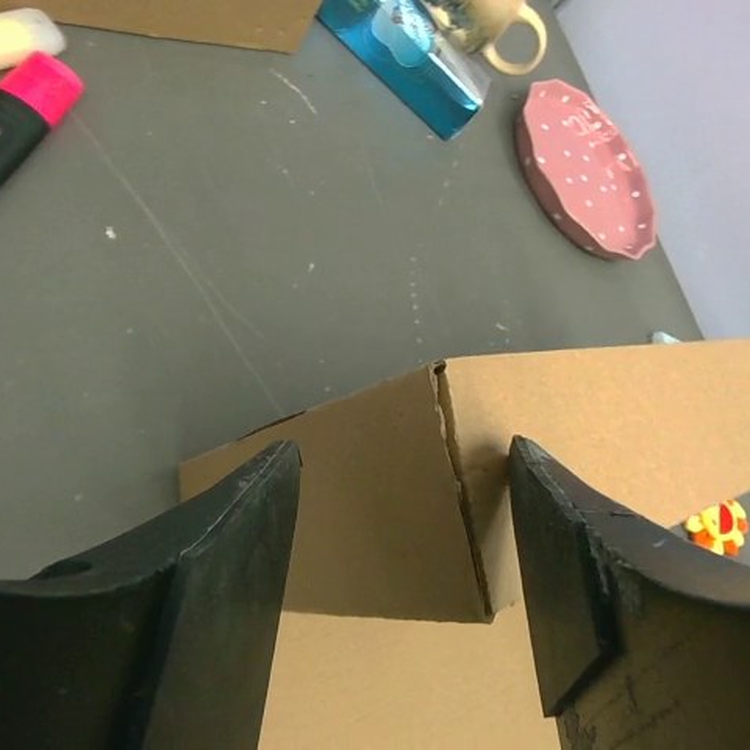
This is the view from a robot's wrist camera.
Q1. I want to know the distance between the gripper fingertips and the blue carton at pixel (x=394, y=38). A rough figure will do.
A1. 40 cm

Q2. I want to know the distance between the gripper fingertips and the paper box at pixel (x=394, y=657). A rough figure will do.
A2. 21 cm

